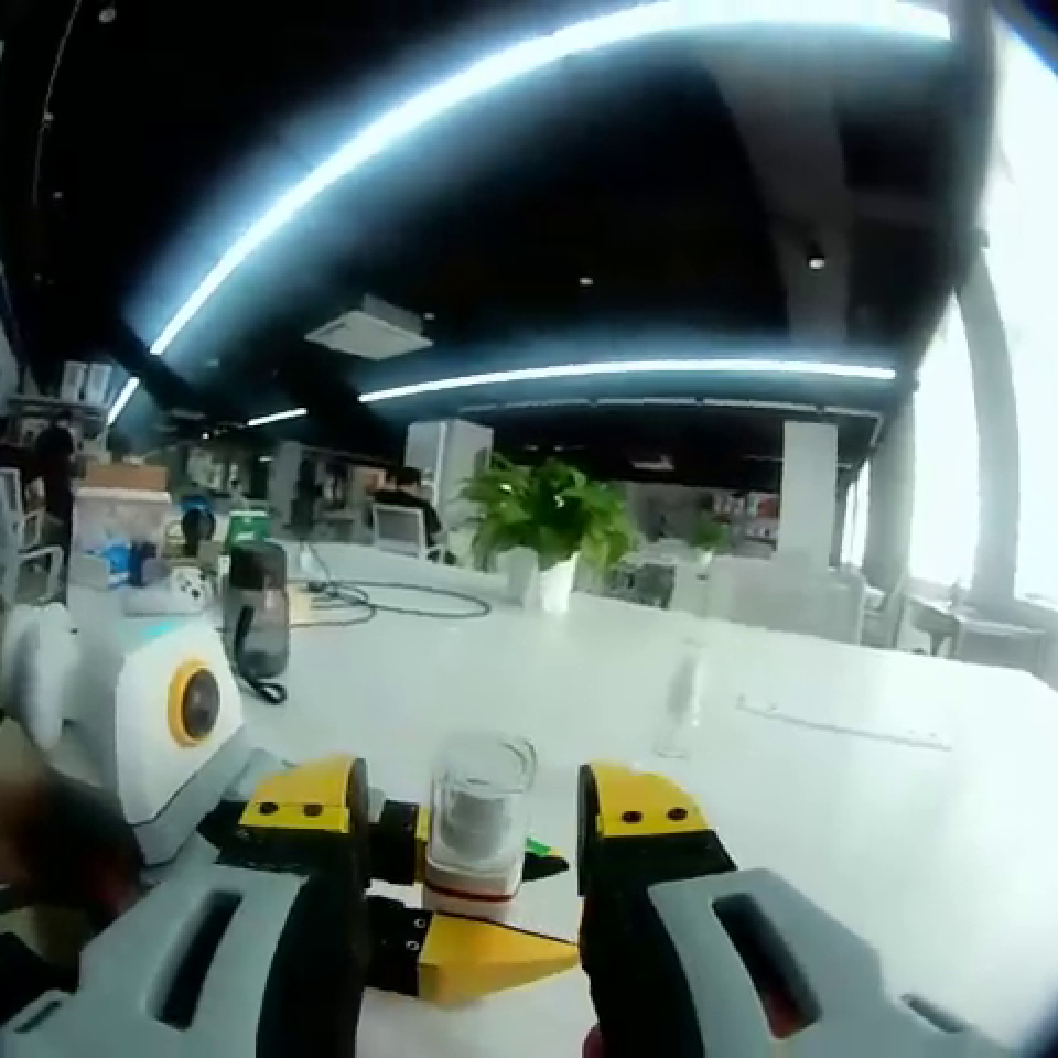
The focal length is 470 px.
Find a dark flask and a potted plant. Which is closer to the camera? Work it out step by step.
Dark flask: at (256, 627), depth ≈ 41.2 cm
Potted plant: at (545, 523), depth ≈ 88.3 cm
Compare the depths: 41.2 < 88.3
Closer: dark flask
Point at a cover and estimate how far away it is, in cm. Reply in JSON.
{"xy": [479, 803], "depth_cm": 11.0}
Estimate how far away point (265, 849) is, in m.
0.061
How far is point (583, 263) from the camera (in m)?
2.685
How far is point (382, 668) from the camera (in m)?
0.515
